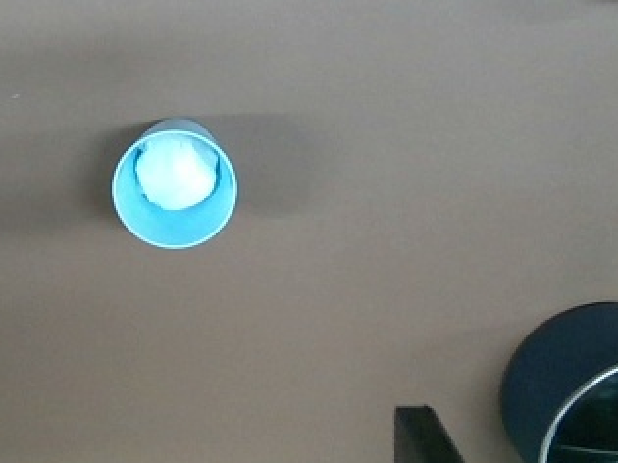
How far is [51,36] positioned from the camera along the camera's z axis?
0.495 meters

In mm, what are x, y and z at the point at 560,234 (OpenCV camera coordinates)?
(187, 0, 598)

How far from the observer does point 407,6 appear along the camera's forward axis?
0.520 m

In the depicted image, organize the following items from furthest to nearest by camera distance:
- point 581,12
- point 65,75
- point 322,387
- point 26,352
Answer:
point 322,387 > point 26,352 > point 581,12 > point 65,75

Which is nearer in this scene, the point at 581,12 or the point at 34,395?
the point at 581,12

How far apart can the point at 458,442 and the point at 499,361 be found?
3.06 inches

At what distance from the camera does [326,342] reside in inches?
23.88

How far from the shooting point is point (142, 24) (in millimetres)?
500

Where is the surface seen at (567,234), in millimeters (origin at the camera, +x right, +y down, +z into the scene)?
(193, 0, 599)

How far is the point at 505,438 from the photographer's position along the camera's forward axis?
65.9 centimetres

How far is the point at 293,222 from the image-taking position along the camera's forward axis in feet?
1.862

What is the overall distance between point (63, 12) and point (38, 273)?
0.195 metres

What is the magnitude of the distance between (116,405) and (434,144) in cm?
31.7

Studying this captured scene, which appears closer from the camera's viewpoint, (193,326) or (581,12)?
(581,12)

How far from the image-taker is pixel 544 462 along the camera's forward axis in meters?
0.560

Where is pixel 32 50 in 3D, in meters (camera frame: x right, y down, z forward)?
(-0.190, -0.124, 0.496)

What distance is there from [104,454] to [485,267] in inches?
13.14

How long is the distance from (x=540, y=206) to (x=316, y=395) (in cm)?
22.5

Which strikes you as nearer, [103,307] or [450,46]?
[450,46]

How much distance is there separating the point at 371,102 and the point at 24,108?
246 millimetres

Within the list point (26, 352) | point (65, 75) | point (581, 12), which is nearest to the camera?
point (65, 75)

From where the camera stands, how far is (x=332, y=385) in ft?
2.037

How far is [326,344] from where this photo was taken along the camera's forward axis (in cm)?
60.7
